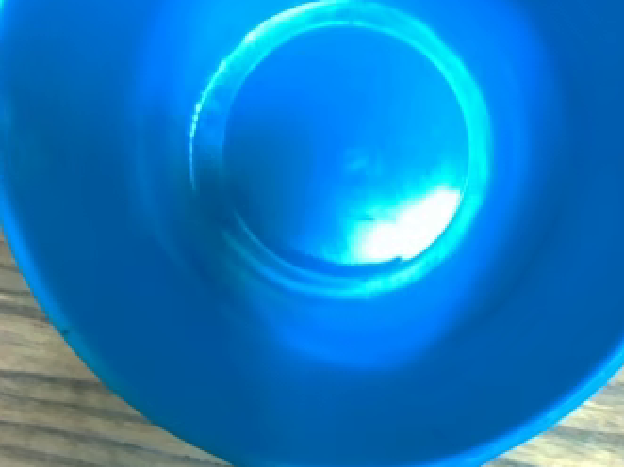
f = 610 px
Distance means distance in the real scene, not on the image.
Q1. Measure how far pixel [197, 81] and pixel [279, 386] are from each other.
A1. 5.5 cm

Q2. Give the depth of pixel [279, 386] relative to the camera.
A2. 9.5 cm

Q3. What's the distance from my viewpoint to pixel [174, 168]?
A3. 11.0 cm

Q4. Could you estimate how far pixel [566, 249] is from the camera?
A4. 9.1 cm

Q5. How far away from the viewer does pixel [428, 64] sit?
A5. 11.1 cm

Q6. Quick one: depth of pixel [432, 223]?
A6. 11.3 cm

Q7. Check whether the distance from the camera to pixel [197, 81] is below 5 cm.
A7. no

